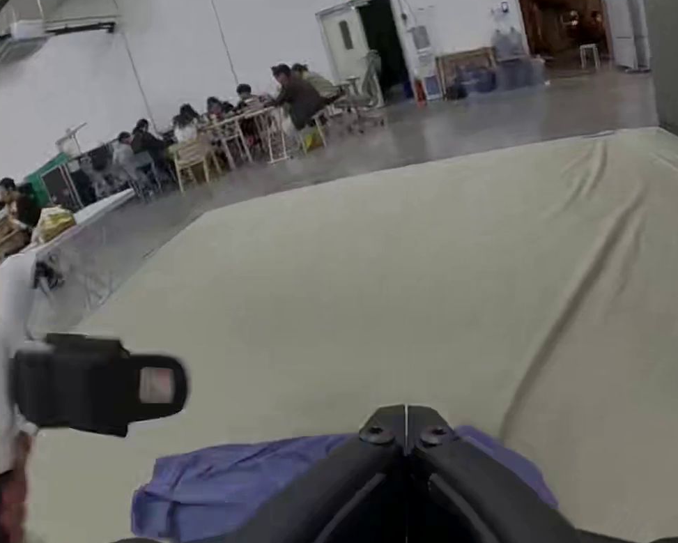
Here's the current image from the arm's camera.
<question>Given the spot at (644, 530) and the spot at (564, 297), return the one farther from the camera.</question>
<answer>The spot at (564, 297).</answer>
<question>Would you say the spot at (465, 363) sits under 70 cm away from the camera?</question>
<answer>Yes.</answer>
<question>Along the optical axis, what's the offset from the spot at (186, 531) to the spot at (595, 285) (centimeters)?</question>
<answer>14.2 cm.</answer>
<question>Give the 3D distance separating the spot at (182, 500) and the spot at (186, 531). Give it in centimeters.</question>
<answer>5.7 cm.</answer>
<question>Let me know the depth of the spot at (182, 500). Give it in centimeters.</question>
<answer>47.5 cm.</answer>
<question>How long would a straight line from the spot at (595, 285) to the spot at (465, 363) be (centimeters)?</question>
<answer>26.9 cm.</answer>
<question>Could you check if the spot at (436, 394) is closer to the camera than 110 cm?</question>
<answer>Yes.</answer>
